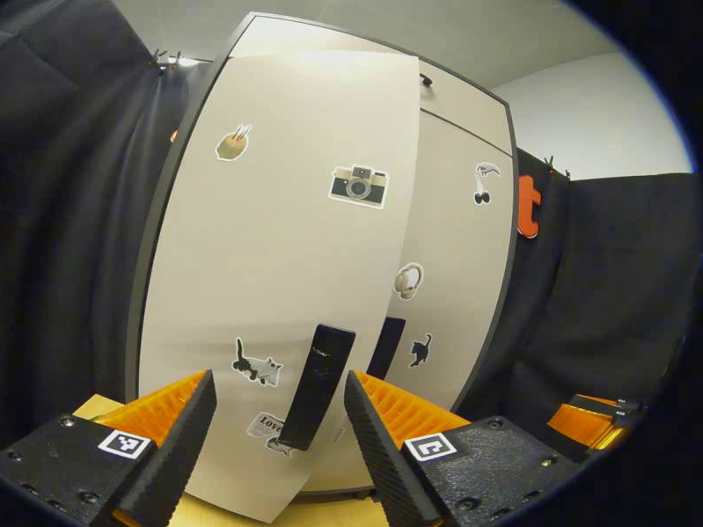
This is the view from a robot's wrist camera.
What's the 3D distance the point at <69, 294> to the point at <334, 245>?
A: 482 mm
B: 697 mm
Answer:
B
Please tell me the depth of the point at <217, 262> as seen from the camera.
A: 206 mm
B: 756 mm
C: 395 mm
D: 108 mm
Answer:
A
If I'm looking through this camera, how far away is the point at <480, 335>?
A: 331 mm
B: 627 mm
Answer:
A
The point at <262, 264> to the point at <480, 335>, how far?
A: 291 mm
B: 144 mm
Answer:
A
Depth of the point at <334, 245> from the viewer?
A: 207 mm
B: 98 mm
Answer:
A
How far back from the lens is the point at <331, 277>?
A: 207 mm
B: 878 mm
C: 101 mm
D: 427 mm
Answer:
A
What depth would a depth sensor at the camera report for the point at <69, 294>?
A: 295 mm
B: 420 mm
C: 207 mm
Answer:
B
